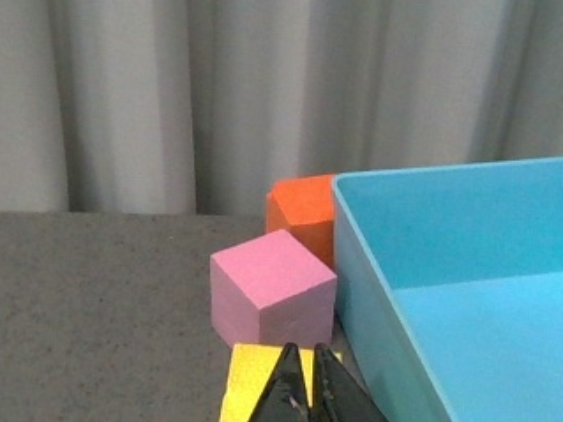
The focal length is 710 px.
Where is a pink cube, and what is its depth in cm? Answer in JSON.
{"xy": [270, 288], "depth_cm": 42.4}
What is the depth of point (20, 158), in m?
0.586
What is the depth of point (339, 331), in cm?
48.6
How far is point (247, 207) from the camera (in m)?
0.655
